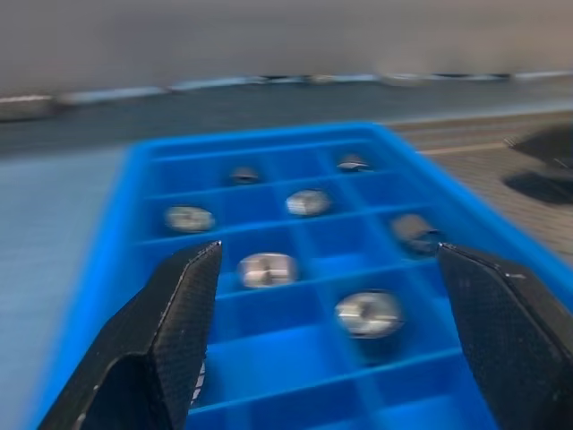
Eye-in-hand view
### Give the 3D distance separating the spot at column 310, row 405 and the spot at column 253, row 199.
17.1 centimeters

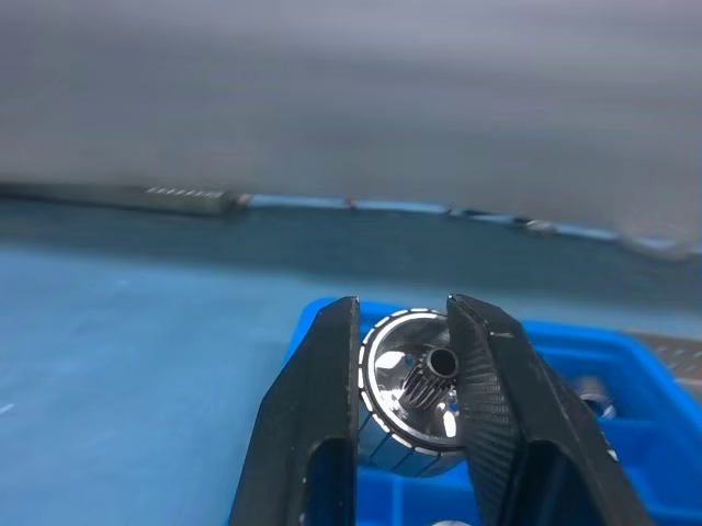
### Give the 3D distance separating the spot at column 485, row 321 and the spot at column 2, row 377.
33.4 centimeters

